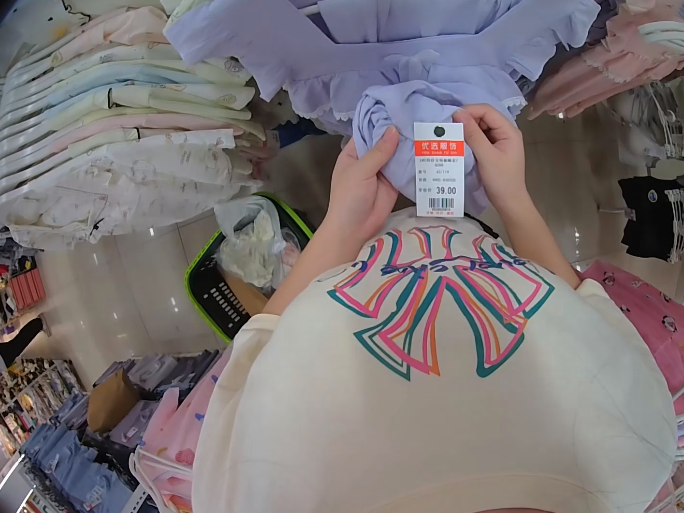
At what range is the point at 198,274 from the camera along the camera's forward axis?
39.99 inches

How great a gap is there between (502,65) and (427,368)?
377 millimetres

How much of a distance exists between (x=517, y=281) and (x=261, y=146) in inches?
26.12

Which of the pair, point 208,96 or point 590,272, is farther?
point 590,272

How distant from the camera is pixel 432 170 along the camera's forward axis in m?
0.26

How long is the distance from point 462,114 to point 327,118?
0.729 feet

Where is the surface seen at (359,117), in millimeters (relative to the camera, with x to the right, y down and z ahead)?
(12, -128, 251)

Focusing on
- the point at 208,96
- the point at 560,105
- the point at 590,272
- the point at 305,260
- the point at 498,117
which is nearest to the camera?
the point at 498,117

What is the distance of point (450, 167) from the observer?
0.819 feet

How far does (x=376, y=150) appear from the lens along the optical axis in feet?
0.82

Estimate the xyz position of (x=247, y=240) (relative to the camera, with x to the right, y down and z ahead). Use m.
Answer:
(-0.289, -0.052, 0.873)

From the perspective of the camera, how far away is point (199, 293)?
1028 millimetres

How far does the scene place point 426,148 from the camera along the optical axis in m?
0.25

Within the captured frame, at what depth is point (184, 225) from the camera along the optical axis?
1741 mm

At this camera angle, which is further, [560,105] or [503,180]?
[560,105]

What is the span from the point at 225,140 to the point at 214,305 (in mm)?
841

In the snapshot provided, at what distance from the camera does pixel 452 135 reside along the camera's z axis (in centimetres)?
23.8

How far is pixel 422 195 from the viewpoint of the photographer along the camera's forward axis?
0.27 m

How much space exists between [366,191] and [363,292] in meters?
0.10

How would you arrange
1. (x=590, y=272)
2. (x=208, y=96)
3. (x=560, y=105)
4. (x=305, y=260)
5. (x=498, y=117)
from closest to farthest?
(x=498, y=117), (x=305, y=260), (x=208, y=96), (x=560, y=105), (x=590, y=272)

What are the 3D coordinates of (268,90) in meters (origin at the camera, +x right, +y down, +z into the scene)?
(-0.091, -0.195, 0.303)

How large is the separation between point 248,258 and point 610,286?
1.10 m
